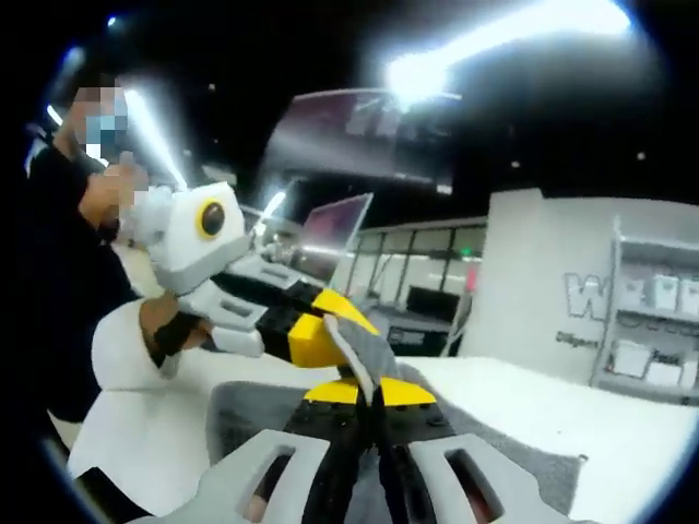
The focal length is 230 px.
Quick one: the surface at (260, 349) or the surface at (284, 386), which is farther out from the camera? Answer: surface at (284, 386)
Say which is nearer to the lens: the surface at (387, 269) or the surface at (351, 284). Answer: surface at (387, 269)
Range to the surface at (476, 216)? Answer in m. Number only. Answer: 3.43
